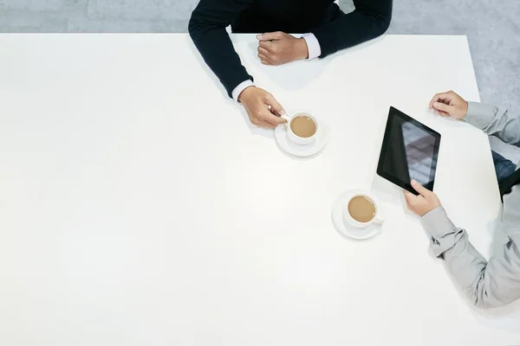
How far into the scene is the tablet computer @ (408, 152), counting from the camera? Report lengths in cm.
195.6
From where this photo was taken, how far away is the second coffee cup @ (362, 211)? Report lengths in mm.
1892
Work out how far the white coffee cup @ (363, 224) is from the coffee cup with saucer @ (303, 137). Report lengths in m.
0.301
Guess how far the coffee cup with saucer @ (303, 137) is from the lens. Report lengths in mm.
1935
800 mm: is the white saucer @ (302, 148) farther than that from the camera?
yes
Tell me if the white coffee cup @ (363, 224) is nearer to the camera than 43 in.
no
